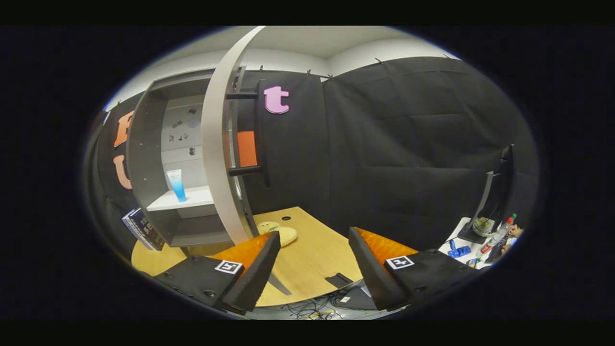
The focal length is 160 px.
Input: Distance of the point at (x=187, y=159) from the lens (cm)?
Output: 57.1 cm
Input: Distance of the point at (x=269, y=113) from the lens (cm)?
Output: 86.9 cm
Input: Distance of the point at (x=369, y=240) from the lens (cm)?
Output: 11.6 cm
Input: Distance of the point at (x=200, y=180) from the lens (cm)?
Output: 62.2 cm
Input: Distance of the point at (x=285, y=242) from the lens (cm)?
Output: 52.7 cm
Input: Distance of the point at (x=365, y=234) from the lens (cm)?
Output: 12.7 cm
